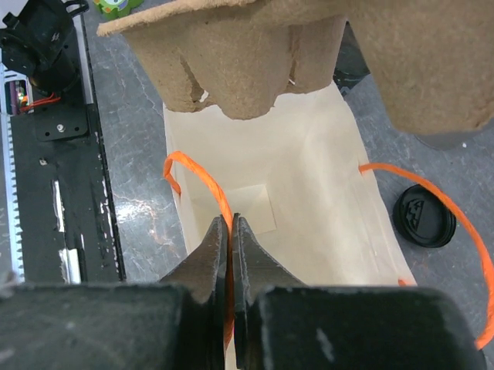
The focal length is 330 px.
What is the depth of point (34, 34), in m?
0.366
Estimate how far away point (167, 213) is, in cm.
46.0
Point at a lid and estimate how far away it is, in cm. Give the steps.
Location: (423, 219)
Endpoints: (400, 197), (446, 243)
Apparent size = √((446 − 400)² + (243 − 197)²) = 65 px
Physical size ≈ 9.1 cm
Depth = focal length × physical size / apparent size = 330 × 9.1 / 65 = 46.2 cm
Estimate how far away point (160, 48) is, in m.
0.131
